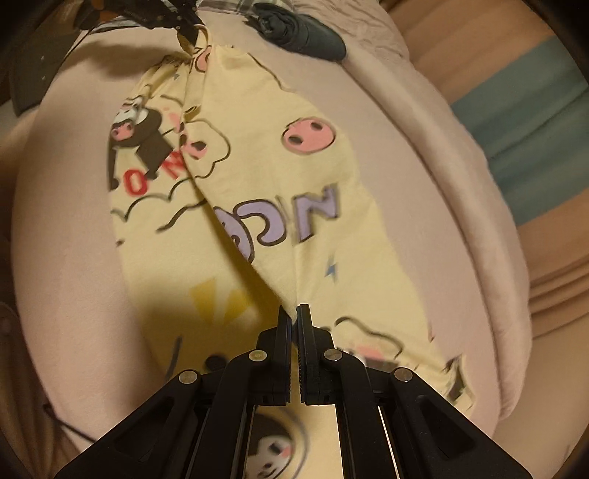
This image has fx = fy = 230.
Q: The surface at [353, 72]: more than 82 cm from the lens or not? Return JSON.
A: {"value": false}
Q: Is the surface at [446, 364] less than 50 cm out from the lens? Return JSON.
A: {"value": true}
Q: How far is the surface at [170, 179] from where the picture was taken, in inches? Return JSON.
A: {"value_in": 5.5}
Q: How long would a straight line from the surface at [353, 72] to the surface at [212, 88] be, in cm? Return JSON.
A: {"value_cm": 50.4}
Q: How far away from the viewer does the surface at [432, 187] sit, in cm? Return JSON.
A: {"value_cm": 40.9}
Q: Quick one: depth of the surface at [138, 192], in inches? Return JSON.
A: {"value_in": 5.0}
